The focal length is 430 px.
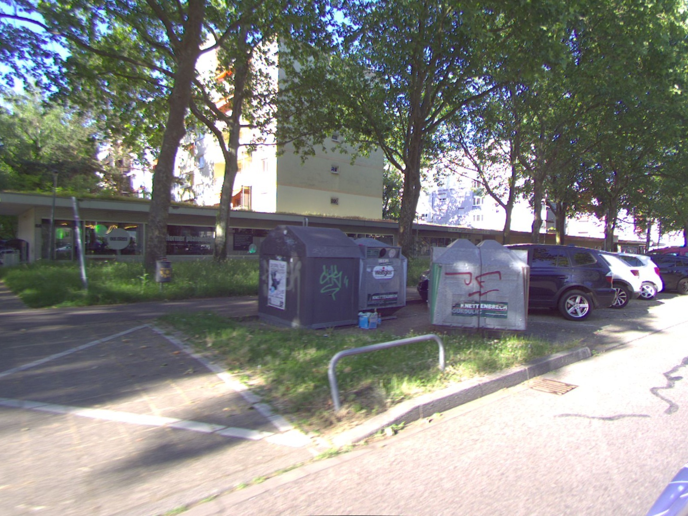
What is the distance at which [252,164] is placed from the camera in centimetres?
3649

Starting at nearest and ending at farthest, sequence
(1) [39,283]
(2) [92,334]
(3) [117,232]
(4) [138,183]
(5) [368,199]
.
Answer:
(2) [92,334] → (1) [39,283] → (3) [117,232] → (5) [368,199] → (4) [138,183]

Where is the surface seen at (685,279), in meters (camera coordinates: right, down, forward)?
(12.96, 0.78, 15.88)

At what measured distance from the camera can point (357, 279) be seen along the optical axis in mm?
7807

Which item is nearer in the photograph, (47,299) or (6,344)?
(6,344)

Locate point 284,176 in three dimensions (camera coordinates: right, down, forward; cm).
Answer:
(-471, -630, 3429)

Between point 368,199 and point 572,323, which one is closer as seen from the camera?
point 572,323

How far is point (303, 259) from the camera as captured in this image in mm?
7194

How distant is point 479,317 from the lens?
669cm

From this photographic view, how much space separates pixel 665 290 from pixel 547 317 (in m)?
10.6

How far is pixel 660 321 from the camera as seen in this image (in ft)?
30.0

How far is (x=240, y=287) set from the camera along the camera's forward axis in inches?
434

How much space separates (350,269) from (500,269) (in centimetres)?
257

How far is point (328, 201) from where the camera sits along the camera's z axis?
122 feet

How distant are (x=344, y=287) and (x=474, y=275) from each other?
7.44 ft

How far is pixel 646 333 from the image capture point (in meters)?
7.95

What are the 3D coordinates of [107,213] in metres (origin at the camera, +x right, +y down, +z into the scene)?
(-13.28, -2.43, 24.34)

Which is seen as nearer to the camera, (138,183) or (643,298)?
(643,298)

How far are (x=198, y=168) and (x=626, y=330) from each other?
40.6m

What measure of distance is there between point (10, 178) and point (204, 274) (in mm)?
38213

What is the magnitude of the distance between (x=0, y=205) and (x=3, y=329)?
21.1 metres

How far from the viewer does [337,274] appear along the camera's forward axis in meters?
7.53

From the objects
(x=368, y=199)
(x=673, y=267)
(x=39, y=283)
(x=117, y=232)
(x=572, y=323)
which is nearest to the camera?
(x=572, y=323)
